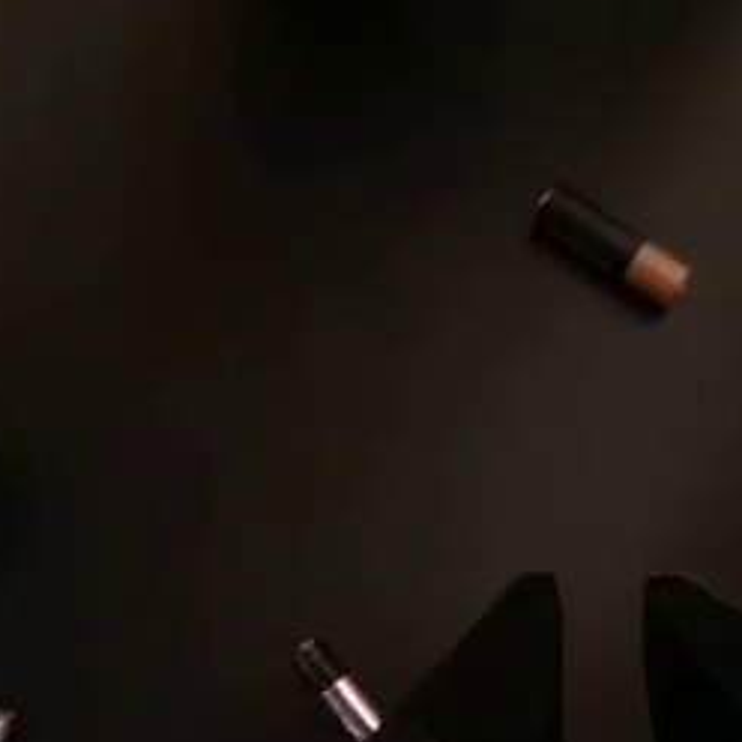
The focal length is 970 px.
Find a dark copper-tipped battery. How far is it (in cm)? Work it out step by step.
Pixel: (611, 246)
Edges: (540, 205), (681, 296)
Size in the image = √((681 - 540)² + (296 - 205)²) = 168 px
Real size ≈ 5.1 cm
Depth = focal length · real size / size in the image = 970 · 5.1 / 168 = 29.4 cm
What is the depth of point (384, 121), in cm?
30.3
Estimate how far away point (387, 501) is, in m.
0.270
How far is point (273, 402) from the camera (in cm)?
27.2
